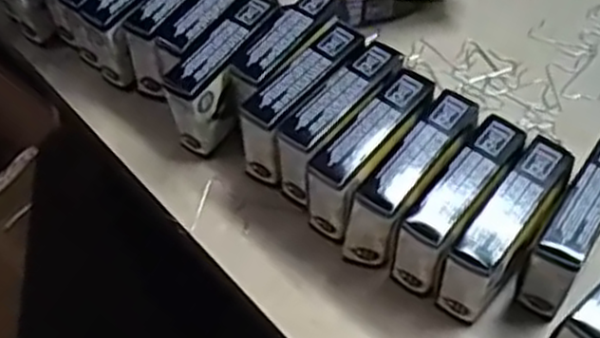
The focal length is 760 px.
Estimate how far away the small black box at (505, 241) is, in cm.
33.7
